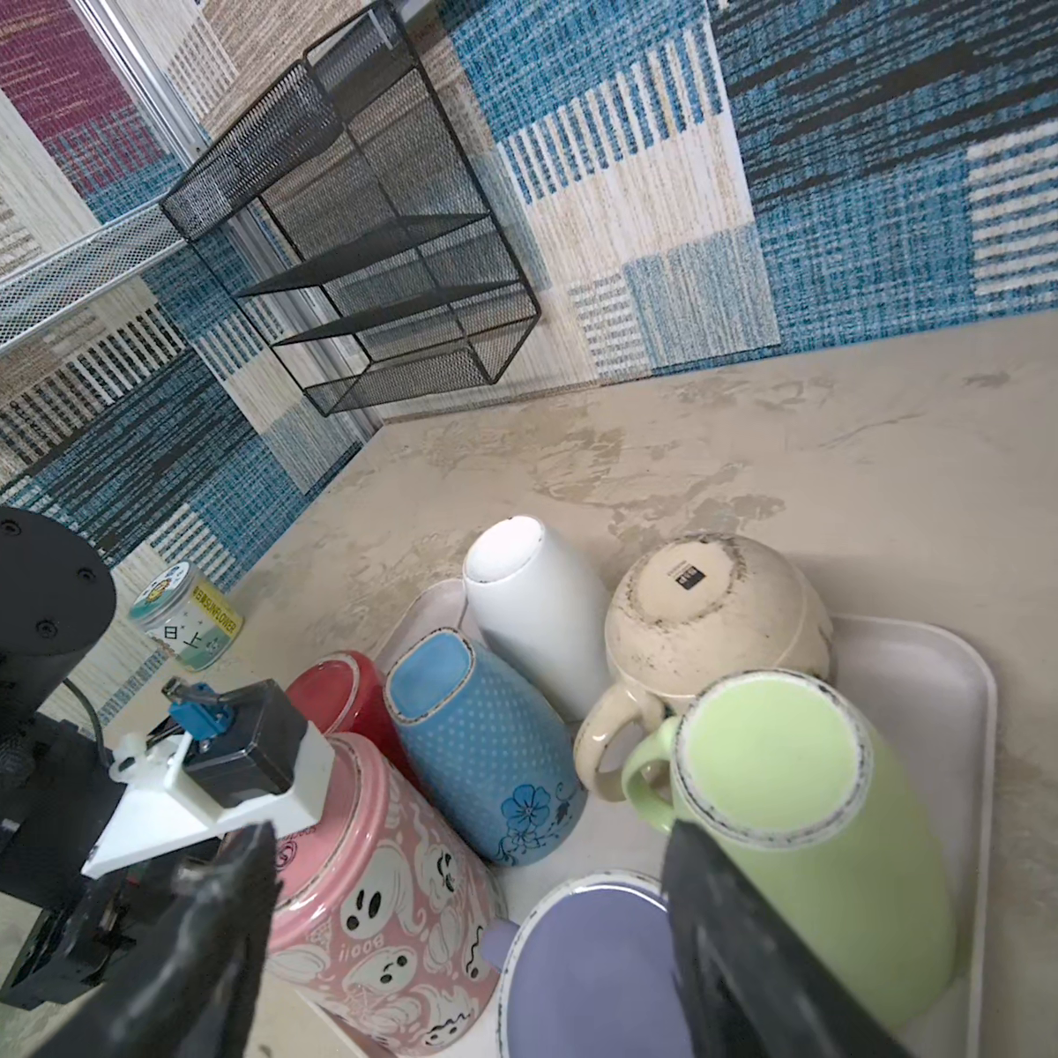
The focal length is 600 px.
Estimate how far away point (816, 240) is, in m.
0.50
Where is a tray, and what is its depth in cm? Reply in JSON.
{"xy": [919, 681], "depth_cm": 28.0}
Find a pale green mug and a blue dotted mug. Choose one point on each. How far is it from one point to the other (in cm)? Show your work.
Pale green mug: at (784, 769), depth ~ 18.2 cm
Blue dotted mug: at (484, 736), depth ~ 28.1 cm
Difference in the image plane ~ 9.3 cm
Depth difference = 28.1 - 18.2 = 9.9 cm
Distance = sqrt(difference in the image plane**2 + depth difference**2) = sqrt(9.3**2 + 9.9**2) = 13.6 cm
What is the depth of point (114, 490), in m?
0.76
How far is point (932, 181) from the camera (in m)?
0.43
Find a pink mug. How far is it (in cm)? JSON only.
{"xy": [390, 905], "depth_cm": 23.7}
